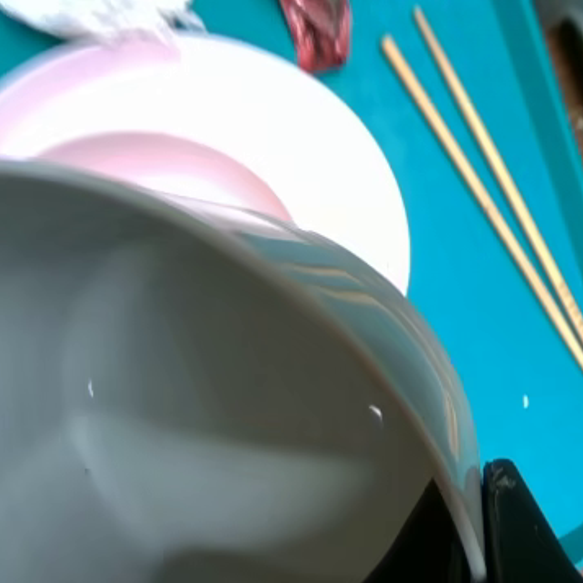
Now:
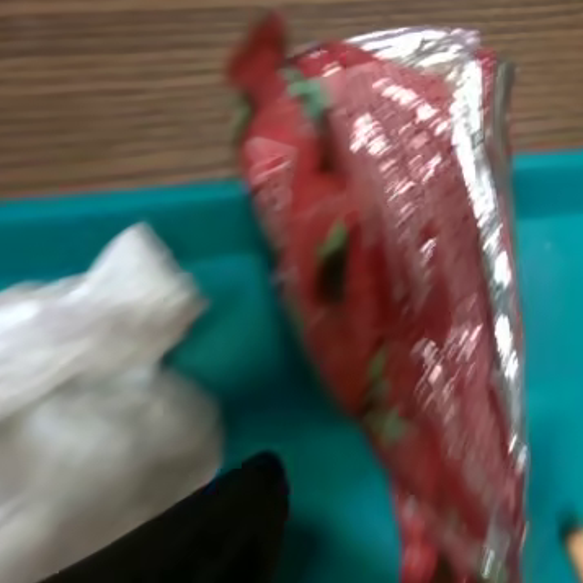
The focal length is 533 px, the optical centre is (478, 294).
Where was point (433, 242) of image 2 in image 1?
out of view
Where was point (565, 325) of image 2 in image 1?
out of view
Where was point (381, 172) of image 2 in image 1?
out of view
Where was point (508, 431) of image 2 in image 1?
out of view
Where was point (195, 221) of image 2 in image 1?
out of view
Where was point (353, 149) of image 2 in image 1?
out of view
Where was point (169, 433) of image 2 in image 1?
out of view
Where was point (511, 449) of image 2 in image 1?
out of view
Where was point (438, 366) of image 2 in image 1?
out of view
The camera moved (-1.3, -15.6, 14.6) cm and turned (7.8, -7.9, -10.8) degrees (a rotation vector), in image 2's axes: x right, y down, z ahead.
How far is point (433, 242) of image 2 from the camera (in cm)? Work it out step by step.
Same point in image 1: out of view, so can't triangulate
Estimated depth ≈ 10.9 cm
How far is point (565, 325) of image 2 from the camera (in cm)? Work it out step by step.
Same point in image 1: out of view, so can't triangulate
Estimated depth ≈ 15.3 cm
